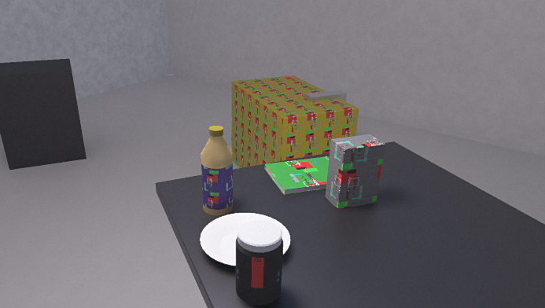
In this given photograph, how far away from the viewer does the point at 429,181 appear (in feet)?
3.663

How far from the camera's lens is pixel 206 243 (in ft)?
2.668

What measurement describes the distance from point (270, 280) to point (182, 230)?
0.907ft

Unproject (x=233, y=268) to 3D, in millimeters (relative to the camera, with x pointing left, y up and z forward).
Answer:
(70, -209, 777)

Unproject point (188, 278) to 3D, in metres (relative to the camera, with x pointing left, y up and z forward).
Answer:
(0.388, -0.575, 1.954)

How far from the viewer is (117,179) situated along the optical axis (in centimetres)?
278.9

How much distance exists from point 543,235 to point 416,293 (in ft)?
1.221

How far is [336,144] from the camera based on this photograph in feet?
3.088

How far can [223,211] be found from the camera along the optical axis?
934 millimetres

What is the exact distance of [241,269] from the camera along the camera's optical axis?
673 mm

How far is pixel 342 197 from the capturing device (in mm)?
965

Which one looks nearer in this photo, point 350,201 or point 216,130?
point 216,130

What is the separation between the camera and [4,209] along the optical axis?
2.412 metres

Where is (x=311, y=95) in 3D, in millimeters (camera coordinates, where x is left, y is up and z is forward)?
(-226, 345, 2537)

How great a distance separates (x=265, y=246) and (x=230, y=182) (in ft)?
0.980

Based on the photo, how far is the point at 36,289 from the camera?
1.844m

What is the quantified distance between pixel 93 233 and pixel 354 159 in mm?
1771

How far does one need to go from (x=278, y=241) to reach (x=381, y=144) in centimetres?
39.7

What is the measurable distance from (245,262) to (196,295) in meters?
1.313
